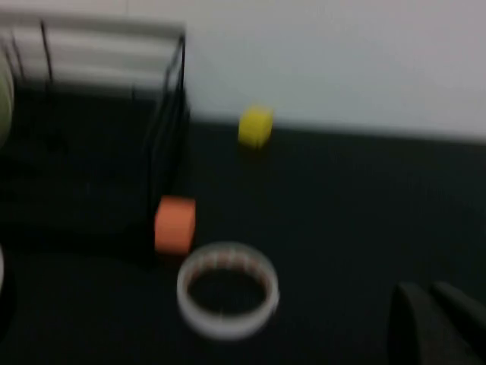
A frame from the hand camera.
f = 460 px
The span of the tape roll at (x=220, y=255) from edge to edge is 3.8 inches.
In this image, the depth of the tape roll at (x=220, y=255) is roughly 18.8 inches.
